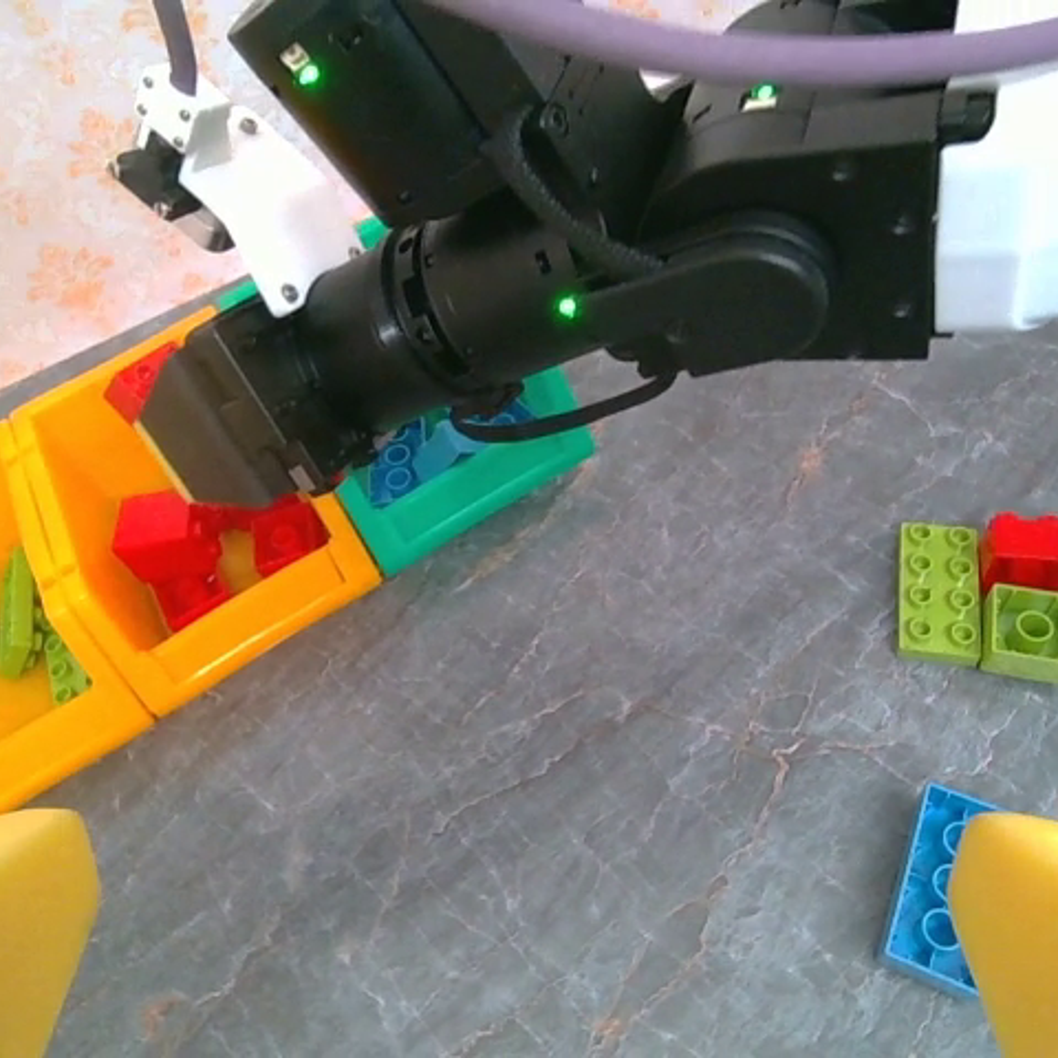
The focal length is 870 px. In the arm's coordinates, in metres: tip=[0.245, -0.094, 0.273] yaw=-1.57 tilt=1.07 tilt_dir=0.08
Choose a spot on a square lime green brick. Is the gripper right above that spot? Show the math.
Square lime green brick: at (1032, 633)
Where the gripper would land: (643, 1045)
Gap right in the image ≈ 0.171 m
Gap up in the image ≈ 0.142 m
Image right, in the arm's axes = (cos(yaw), sin(yaw)) = (cos(-1.57), sin(-1.57)) = (0.001, -1.000)
Image up, in the arm's axes = (-sin(yaw), cos(yaw)) = (1.000, 0.001)
Move = gap right × image right + gap up × image up = 0.171 × (0.001, -1.000) + 0.142 × (1.000, 0.001) = (0.142, -0.171) m
Target = tip + move = (0.245, -0.094) + (0.142, -0.171) = (0.387, -0.265) m
Distance to move = √(0.142² + (-0.171)²) = 0.222 m
Lined up (within 0.02 m)? 0.222 ≥ 0.02, so no
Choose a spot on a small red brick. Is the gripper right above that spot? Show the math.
Small red brick: at (1028, 552)
Where the gripper would land: (643, 1045)
Gap right in the image ≈ 0.172 m
Gap up in the image ≈ 0.168 m
Image right, in the arm's axes = (cos(yaw), sin(yaw)) = (cos(-1.57), sin(-1.57)) = (0.001, -1.000)
Image up, in the arm's axes = (-sin(yaw), cos(yaw)) = (1.000, 0.001)
Move = gap right × image right + gap up × image up = 0.172 × (0.001, -1.000) + 0.168 × (1.000, 0.001) = (0.168, -0.172) m
Target = tip + move = (0.245, -0.094) + (0.168, -0.172) = (0.413, -0.266) m
Distance to move = √(0.168² + (-0.172)²) = 0.240 m
Lined up (within 0.02 m)? 0.240 ≥ 0.02, so no
